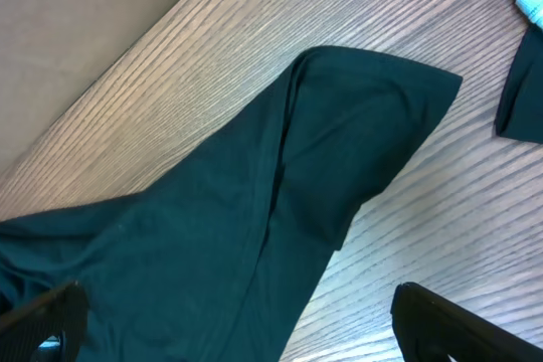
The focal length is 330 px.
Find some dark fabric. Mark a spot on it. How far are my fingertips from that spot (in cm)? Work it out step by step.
Where the fingertips would meet: pixel (238, 299), depth ≈ 9.5 cm
Dark fabric: pixel (194, 255), depth ≈ 35.3 cm
Ahead = object depth − fingertip depth = 35.3 − 9.5 = 25.8 cm
Right of the fingertips ≈ -4.8 cm
Down from the fingertips ≈ 4.8 cm
Straight-line distance = √(ahead² + right² + down²) = √(25.8² + (-4.8)² + 4.8²) = 26.7 cm
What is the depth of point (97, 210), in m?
0.393
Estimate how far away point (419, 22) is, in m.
0.262
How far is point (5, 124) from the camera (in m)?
0.372
